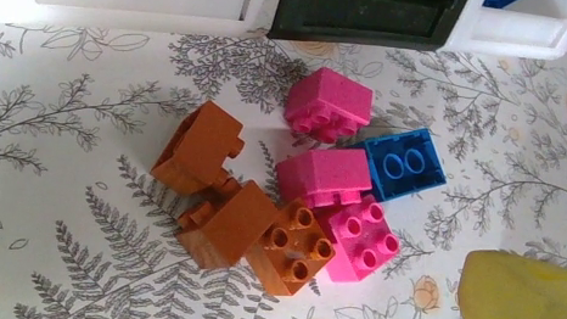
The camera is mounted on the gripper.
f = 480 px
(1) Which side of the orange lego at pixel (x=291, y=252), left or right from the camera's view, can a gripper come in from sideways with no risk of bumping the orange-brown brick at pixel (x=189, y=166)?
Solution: right
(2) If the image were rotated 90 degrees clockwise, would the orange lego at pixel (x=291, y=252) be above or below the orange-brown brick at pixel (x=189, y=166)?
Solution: below
